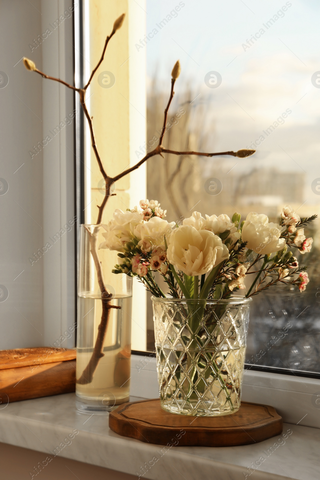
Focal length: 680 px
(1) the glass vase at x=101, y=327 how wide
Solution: 0.075 metres
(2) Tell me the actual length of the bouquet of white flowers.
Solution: 0.256 metres
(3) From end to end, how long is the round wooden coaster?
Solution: 0.213 metres
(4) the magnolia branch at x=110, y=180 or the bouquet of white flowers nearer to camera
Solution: the bouquet of white flowers
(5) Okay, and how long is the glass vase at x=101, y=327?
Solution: 0.259 metres
